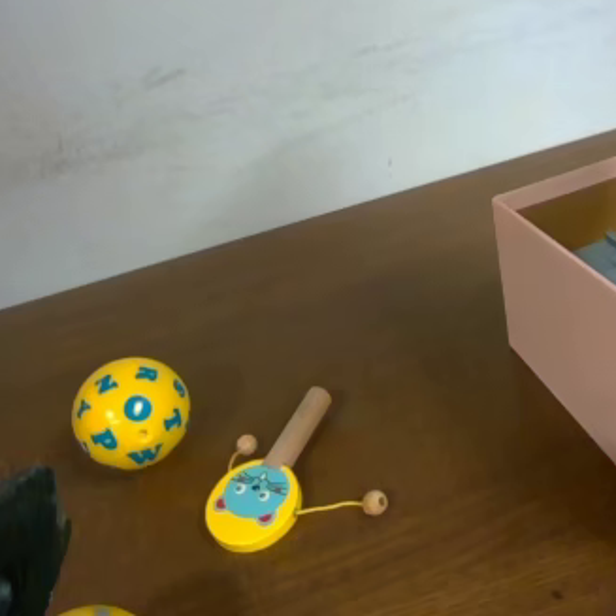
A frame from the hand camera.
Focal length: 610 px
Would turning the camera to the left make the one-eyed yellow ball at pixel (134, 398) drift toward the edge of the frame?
no
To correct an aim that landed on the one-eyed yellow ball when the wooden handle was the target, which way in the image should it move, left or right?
right
